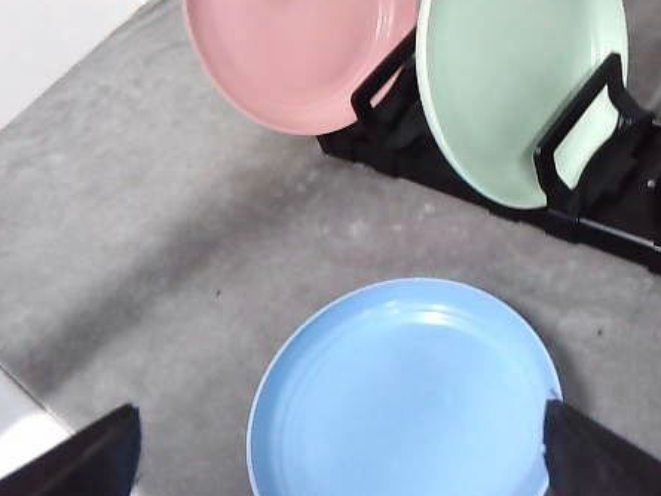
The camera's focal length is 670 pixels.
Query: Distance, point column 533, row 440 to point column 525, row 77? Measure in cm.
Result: 24.9 centimeters
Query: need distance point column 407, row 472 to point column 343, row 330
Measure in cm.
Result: 11.3 centimeters
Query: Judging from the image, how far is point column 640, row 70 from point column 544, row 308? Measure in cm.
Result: 24.1 centimeters
